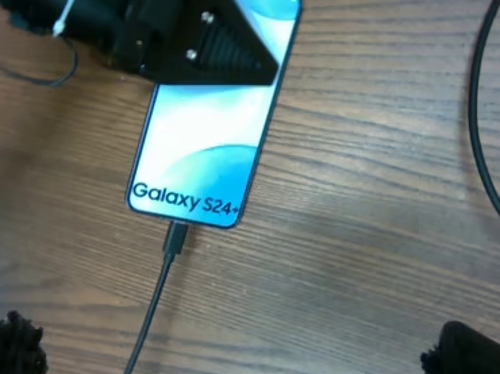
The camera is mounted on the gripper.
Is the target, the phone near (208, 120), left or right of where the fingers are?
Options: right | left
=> left
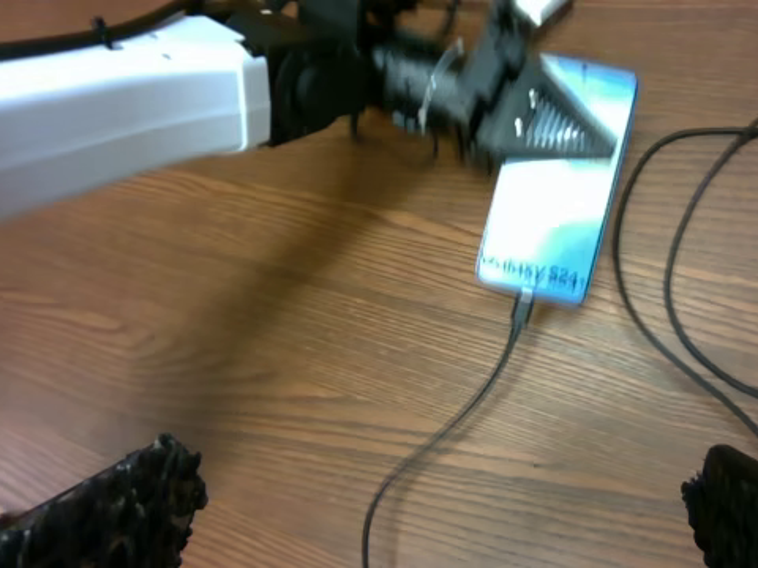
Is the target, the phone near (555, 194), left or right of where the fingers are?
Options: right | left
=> right
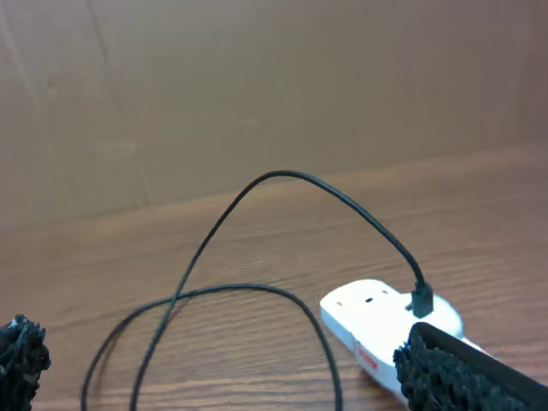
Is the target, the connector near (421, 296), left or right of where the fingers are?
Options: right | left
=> right
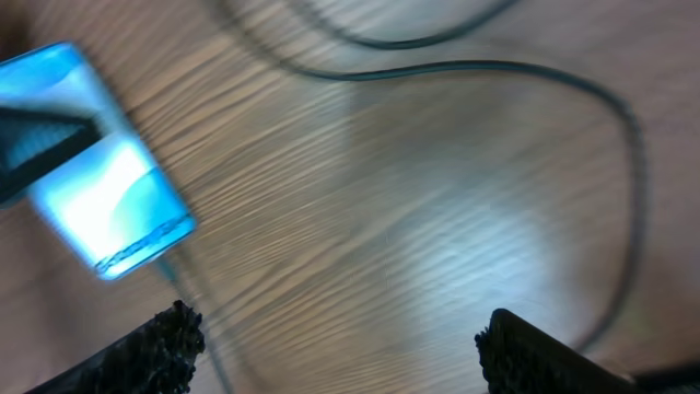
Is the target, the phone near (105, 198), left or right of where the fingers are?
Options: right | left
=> left
